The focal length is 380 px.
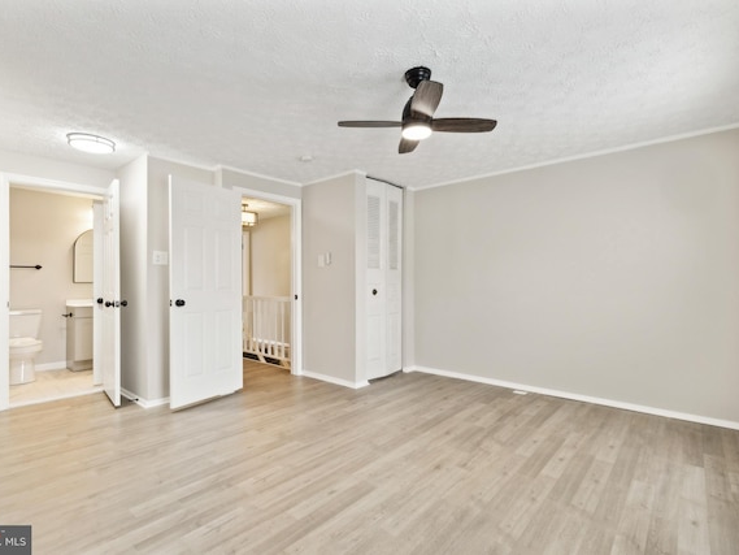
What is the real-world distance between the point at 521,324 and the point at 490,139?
1.98 meters

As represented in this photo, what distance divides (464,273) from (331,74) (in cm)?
298

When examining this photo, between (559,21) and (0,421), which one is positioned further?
(0,421)

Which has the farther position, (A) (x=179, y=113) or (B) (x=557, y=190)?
(B) (x=557, y=190)

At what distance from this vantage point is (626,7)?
1700 mm

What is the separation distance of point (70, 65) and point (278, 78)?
112 centimetres

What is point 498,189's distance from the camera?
430cm

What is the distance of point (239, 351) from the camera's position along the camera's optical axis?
3.92 meters

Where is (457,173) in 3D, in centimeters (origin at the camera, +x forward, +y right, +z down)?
(432, 99, -117)

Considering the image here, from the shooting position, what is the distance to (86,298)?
16.7ft

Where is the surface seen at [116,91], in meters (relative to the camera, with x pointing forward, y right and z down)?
(2.32, -1.57, -1.15)

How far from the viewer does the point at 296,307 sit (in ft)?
15.4

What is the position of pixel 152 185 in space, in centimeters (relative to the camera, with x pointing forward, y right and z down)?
(353, -205, -87)

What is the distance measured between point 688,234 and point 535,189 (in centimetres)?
133

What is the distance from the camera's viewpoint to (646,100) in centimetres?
261

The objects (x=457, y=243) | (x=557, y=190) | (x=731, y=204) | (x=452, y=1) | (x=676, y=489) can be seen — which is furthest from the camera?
(x=457, y=243)

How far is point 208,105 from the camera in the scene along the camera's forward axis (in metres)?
2.53

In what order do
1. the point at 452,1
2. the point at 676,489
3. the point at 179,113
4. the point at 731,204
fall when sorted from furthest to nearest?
1. the point at 731,204
2. the point at 179,113
3. the point at 676,489
4. the point at 452,1

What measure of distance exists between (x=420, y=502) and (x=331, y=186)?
10.9 ft

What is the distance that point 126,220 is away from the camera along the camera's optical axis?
3842mm

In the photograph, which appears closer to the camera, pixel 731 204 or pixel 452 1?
pixel 452 1

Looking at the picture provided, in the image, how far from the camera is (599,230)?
12.1 feet

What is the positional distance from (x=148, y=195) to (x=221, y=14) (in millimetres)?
2353
